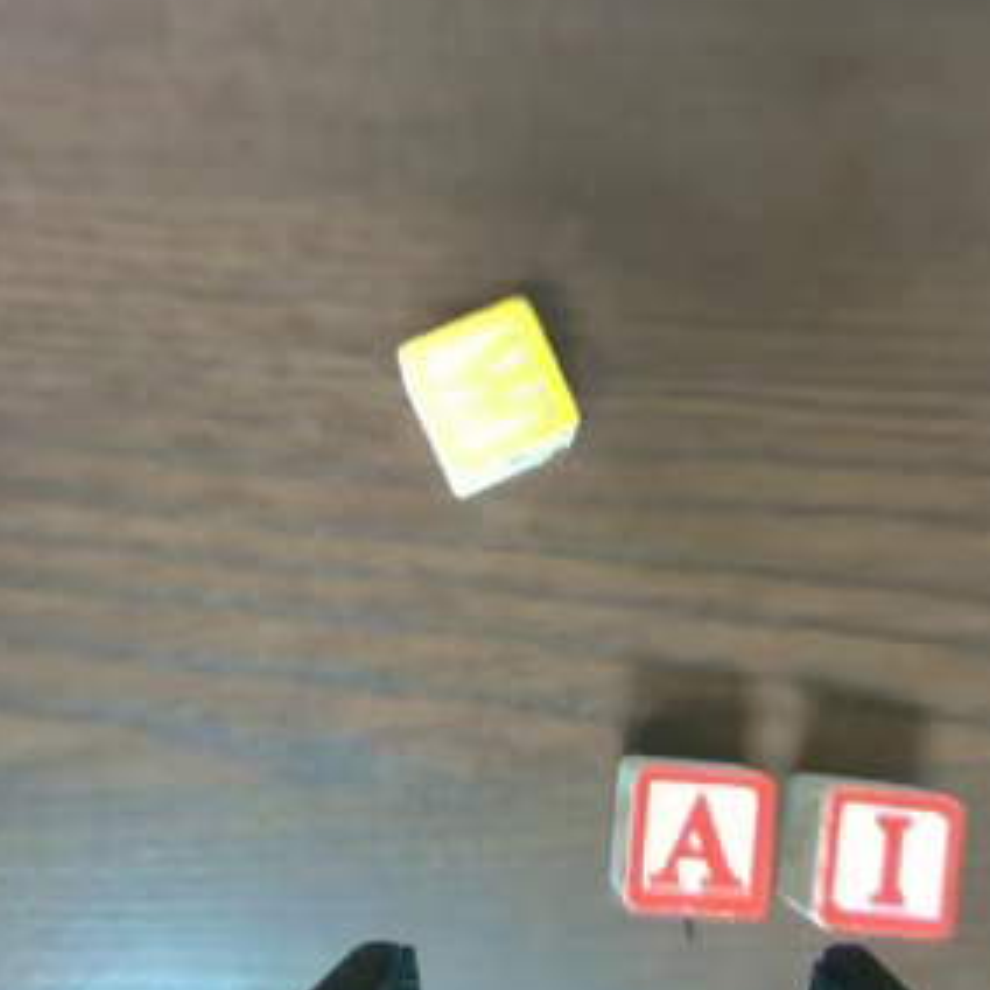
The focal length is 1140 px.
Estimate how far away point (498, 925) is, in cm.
26.1
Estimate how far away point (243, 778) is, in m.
0.26
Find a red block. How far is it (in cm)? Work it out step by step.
Pixel: (701, 809)
Endpoints: (613, 834), (773, 845)
Span in the image = √((773 - 613)² + (845 - 834)²) = 160 px
Actual span ≈ 3.4 cm
Depth = focal length × actual span / span in the image = 1140 × 3.4 / 160 = 24.2 cm
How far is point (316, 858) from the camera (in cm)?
25.7
